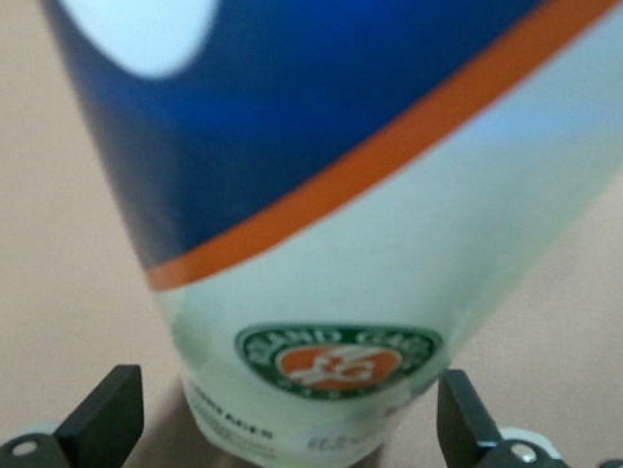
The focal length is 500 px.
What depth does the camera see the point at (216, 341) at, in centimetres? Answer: about 10.3 cm
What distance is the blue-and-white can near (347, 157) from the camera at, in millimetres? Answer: about 94 mm
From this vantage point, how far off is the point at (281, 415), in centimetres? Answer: about 10.9 cm
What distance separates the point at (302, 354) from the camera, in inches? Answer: about 3.8 in
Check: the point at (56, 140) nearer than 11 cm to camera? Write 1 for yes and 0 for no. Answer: 0
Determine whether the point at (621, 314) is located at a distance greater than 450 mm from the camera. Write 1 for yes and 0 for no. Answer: 0
